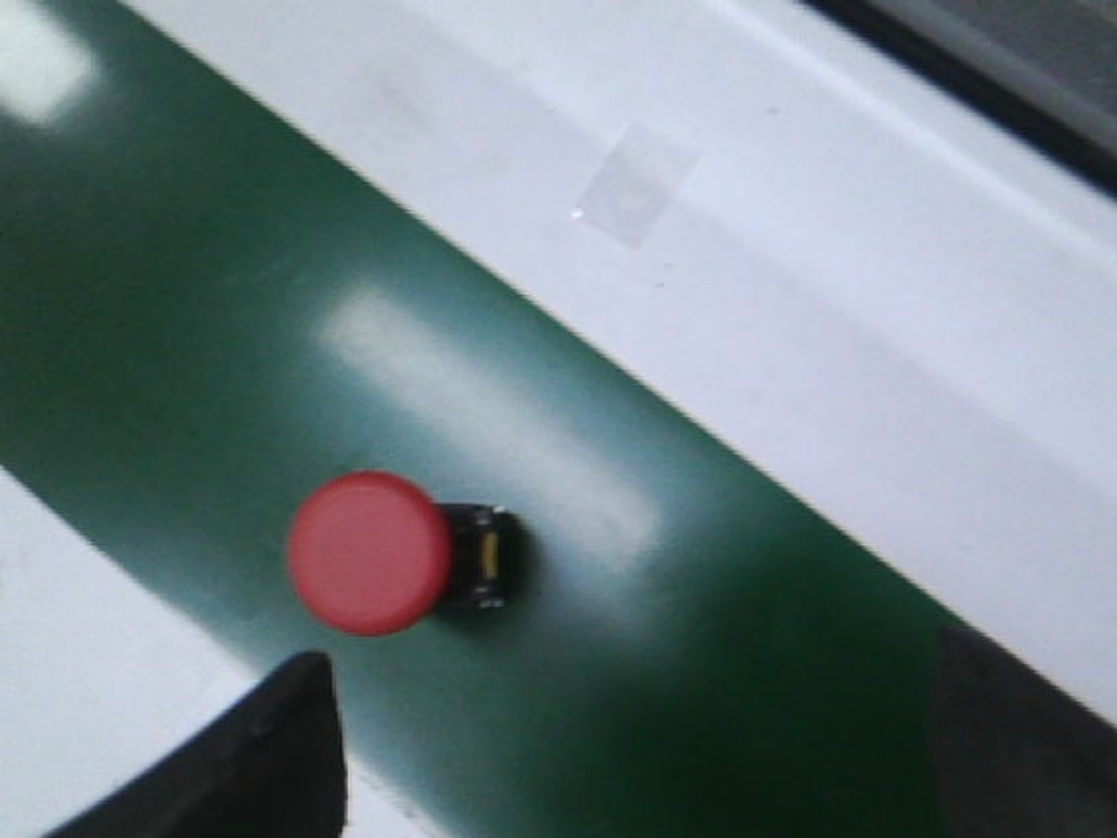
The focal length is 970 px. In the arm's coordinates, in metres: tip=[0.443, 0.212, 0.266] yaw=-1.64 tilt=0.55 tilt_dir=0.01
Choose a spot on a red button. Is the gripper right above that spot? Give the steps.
Red button: pixel (370, 542)
Spot straight below the gripper: (679, 668)
Offset right in the picture ≈ -0.058 m
Offset up in the picture ≈ 0.029 m
Picture right, in the arm's axes = (cos(yaw), sin(yaw)) = (cos(-1.64), sin(-1.64)) = (-0.069, -0.998)
Picture up, in the arm's axes = (-sin(yaw), cos(yaw)) = (0.998, -0.069)
Move = offset right · picture right + offset up · picture up = -0.058 · (-0.069, -0.998) + 0.029 · (0.998, -0.069) = (0.033, 0.056) m
Goal = tip + move = (0.443, 0.212) + (0.033, 0.056) = (0.476, 0.268) m
Length of the move = √(0.033² + 0.056²) = 0.065 m
Lined up (within 0.02 m)? 0.065 ≥ 0.02, so no
